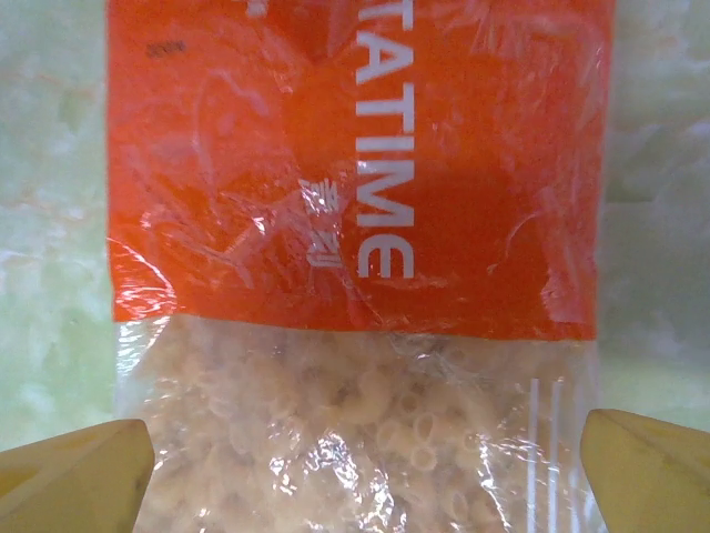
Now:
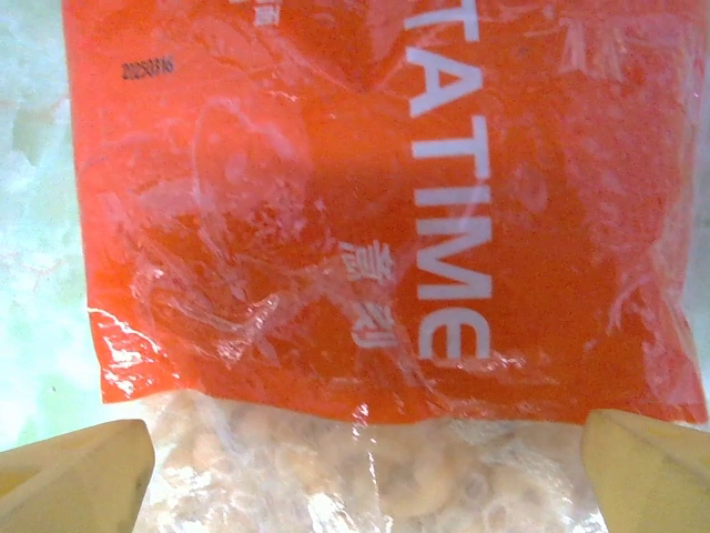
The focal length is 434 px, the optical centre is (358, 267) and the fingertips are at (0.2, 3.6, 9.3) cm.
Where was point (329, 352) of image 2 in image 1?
[289, 273]
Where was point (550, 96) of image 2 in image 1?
[465, 70]
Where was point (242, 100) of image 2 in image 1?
[233, 72]
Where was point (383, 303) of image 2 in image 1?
[331, 230]
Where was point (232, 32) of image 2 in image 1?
[229, 21]
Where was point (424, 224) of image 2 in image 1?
[363, 166]
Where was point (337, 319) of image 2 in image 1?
[297, 244]
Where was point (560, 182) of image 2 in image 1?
[469, 135]
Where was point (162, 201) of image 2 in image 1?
[169, 151]
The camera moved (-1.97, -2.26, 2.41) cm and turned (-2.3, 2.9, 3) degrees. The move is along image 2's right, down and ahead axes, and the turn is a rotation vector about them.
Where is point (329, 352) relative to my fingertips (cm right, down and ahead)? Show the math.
In image 1: (289, 273)
Lens distortion: small
Without the rotation = (289, 273) rotated by (2.3, -2.9, -3) degrees = (266, 260)
Disparity in y = 260 - 352 = -92 px
Pixels from centre = 260 - 267 = -7 px
Depth = (focal length * move down - pixels from centre * move ahead) / disparity = (434 * (-2.26) - (-7) * 2.41) / (-92) = (-980.84 - (-16.87)) / (-92) = -963.97 / (-92) = 10.5 cm
Right of the camera = (x - centre x) * depth / focal length = (329 - 358) * 10.5 / 434 = -0.7 cm
Down from the camera = (y - centre y) * depth / focal length = (352 - 267) * 10.5 / 434 = 2.1 cm
Offset = (right, down, depth) - fingertips = (-0.7, 2.1, 10.5) - (0.2, 3.6, 9.3) = (-0.9, -1.5, 1.2) cm
Between the fingers? no
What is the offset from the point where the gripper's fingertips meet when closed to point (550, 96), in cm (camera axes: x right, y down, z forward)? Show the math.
In image 1: (465, 70)
Lens distortion: small
Without the rotation = (465, 70) rotated by (2.3, -2.9, -3) degrees = (433, 46)
Disparity in x = 433 - 550 = -117 px
Pixels from centre = 433 - 358 = 75 px
Depth = (focal length * move right - pixels from centre * move ahead) / disparity = (434 * (-1.97) - 75 * 2.41) / (-117) = (-854.98 - 180.75) / (-117) = -1035.73 / (-117) = 8.9 cm
Right of the camera = (x - centre x) * depth / focal length = (550 - 358) * 8.9 / 434 = 3.9 cm
Down from the camera = (y - centre y) * depth / focal length = (96 - 267) * 8.9 / 434 = -3.5 cm
Offset = (right, down, depth) - fingertips = (3.9, -3.5, 8.9) - (0.2, 3.6, 9.3) = (3.7, -7.1, -0.4) cm
Between the fingers? no
